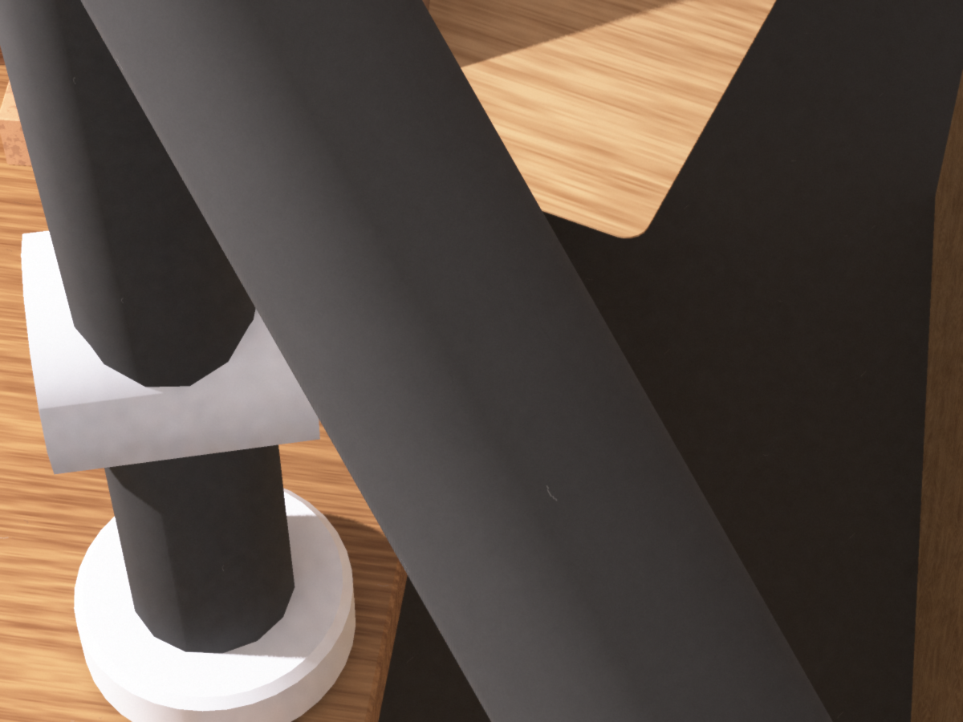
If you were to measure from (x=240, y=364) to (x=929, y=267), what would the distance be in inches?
57.29

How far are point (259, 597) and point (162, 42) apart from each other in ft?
1.56

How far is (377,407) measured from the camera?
533mm

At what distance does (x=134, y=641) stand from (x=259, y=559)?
0.08 metres

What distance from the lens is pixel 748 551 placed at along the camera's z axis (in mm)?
2024

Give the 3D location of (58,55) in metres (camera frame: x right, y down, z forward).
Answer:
(-0.114, -0.083, 0.659)

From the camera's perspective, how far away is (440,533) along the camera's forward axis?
53.4 cm

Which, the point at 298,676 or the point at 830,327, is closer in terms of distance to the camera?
the point at 298,676

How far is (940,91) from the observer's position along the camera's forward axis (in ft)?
7.71

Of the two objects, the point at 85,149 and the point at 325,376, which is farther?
the point at 85,149

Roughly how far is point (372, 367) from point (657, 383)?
161.2 cm

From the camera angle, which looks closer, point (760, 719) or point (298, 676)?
point (760, 719)

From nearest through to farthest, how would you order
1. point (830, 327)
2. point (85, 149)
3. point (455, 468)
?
point (455, 468), point (85, 149), point (830, 327)

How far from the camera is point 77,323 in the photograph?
833 mm

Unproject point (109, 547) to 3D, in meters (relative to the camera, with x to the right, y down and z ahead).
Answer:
(-0.157, 0.079, 1.027)

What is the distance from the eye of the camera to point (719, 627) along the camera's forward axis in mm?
534

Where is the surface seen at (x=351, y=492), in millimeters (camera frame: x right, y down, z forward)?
(-58, 59, 1087)

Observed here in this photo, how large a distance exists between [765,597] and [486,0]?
845 mm

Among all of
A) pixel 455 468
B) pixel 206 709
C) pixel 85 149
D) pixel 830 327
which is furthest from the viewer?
pixel 830 327

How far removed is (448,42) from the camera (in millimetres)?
1260

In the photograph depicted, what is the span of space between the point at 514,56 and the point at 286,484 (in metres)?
0.29

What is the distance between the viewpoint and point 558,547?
1.729 feet

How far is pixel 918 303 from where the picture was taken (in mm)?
2188
